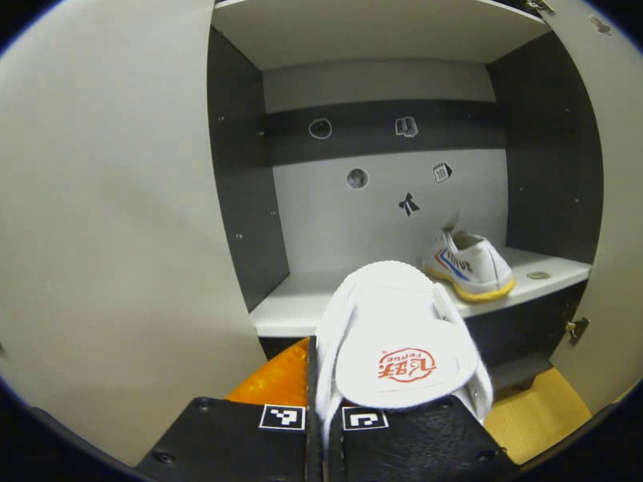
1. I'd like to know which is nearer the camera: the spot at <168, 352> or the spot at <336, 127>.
the spot at <168, 352>
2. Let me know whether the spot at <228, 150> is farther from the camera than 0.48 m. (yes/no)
no
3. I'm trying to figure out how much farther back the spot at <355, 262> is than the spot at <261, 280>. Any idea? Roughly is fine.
The spot at <355, 262> is farther by 0.13 m.
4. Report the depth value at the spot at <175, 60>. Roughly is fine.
That's 0.14 m.
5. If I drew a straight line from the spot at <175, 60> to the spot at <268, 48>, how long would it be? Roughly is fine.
~0.22 m
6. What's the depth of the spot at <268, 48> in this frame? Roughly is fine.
It's about 0.29 m away.
